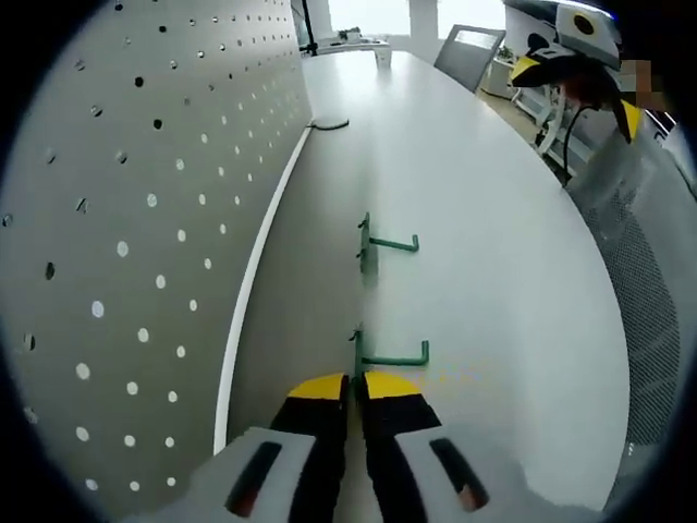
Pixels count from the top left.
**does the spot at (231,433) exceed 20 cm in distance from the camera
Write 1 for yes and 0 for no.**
0

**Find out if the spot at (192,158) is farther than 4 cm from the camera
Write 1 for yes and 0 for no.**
1

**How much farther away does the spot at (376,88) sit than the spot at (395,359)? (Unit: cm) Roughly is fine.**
around 28 cm

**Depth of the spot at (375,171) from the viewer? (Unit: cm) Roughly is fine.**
around 22 cm

